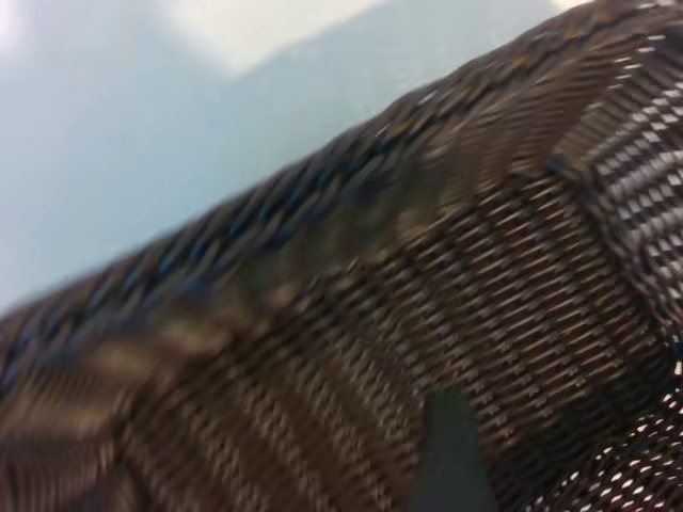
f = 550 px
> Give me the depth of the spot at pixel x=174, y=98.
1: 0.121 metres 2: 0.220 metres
2
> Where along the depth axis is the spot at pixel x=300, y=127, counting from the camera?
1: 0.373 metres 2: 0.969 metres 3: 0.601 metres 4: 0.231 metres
4
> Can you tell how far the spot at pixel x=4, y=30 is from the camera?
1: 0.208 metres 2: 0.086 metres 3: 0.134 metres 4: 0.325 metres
1
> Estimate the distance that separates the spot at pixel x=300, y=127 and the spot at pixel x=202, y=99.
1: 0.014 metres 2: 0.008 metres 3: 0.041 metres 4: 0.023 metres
3
